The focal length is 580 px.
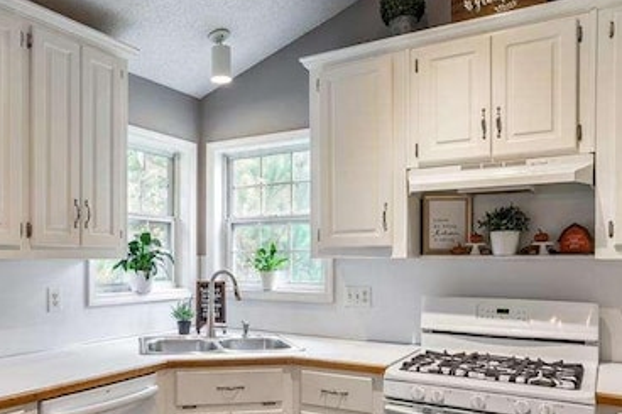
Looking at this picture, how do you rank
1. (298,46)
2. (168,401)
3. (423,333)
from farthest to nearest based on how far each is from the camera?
1. (298,46)
2. (423,333)
3. (168,401)

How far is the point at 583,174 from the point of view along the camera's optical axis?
8.25ft

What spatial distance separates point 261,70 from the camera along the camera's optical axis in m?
3.70

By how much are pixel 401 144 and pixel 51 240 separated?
1681 millimetres

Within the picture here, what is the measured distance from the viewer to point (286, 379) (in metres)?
2.71

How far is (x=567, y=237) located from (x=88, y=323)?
2.38 meters

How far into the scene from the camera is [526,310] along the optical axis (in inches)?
111

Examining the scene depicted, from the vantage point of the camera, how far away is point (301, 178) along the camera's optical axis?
12.0 feet

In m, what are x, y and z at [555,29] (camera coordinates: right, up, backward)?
(1.00, 0.73, -2.64)

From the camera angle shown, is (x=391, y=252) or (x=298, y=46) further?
(x=298, y=46)

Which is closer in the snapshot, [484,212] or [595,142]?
[595,142]

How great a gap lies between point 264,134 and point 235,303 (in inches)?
42.9

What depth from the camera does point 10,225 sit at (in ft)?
7.33

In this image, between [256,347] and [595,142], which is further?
[256,347]

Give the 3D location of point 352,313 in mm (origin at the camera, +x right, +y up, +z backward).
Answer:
(227, -609, -3309)

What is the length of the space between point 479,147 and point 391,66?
0.60 m

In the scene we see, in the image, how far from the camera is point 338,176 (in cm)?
301

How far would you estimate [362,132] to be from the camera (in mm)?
2980

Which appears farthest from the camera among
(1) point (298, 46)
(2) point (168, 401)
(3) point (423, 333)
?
(1) point (298, 46)

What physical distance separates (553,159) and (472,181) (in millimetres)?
322

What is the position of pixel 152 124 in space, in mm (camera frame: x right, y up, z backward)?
(-973, 505, -3508)

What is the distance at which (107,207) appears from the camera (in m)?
2.73

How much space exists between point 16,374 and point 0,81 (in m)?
1.18
